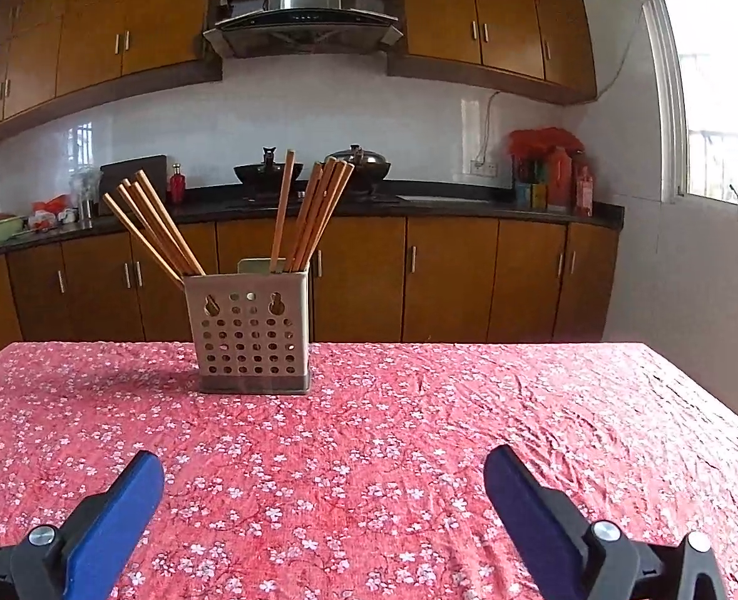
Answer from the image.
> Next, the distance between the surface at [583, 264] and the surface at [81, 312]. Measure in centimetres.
Approx. 242.7 cm.
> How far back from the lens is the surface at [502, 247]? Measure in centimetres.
Approx. 164.8 cm.
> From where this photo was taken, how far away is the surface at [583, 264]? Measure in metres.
Approx. 1.728 m.
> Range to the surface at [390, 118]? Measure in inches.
Approx. 77.1 in.
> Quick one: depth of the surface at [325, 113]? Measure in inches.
Approx. 74.8 in.
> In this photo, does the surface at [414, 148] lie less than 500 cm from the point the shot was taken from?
Yes.
